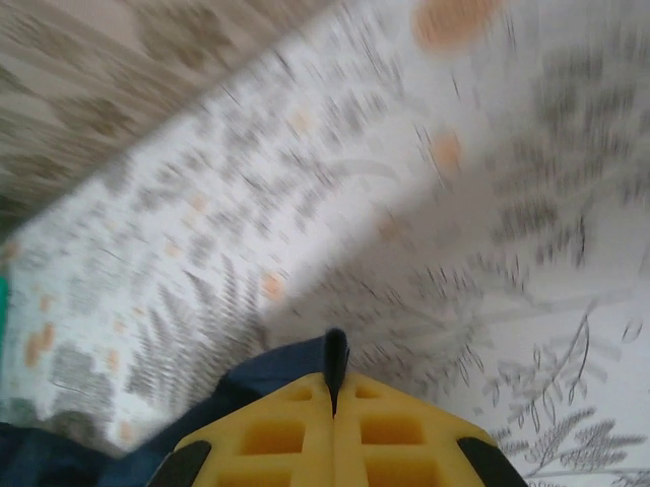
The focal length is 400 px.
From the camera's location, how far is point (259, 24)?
0.903 ft

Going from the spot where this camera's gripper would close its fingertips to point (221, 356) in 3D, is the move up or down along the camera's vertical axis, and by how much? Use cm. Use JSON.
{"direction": "down", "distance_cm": 3.3}

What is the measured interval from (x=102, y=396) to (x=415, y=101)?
0.324 metres

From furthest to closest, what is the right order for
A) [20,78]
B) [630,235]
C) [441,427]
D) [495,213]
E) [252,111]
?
[20,78] > [252,111] > [495,213] > [630,235] > [441,427]

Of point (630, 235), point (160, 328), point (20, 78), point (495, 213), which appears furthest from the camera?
point (20, 78)

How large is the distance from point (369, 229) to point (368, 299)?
33 mm

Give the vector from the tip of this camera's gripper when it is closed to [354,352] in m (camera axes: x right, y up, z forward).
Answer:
(0.011, -0.016, 0.093)

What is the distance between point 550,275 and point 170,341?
0.781 feet

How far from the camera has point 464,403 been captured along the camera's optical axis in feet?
0.505

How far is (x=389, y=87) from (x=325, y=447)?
0.176 metres

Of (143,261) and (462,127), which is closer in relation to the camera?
(462,127)

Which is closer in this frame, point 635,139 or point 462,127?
point 635,139

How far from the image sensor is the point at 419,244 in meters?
0.175

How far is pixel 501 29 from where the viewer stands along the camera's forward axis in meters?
0.166

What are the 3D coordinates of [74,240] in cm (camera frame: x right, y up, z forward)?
(-25.5, 0.2, 39.5)

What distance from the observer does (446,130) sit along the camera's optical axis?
6.87 inches

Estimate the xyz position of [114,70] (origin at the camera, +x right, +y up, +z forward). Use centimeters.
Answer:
(-16.7, 13.5, 30.6)

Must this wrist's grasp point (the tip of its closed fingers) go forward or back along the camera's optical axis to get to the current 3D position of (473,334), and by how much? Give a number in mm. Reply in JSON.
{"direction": "forward", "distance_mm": 62}

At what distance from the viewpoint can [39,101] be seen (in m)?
0.334

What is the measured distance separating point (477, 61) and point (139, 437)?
0.315 m

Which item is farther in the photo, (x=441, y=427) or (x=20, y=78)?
(x=20, y=78)

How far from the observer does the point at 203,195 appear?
0.903ft

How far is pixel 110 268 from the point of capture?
1.121ft

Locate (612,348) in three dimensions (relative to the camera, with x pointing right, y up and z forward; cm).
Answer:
(9.4, -3.5, 12.9)

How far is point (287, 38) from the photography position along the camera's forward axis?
248 millimetres

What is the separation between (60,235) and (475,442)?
474 mm

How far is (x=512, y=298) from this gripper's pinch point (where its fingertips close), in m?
0.090
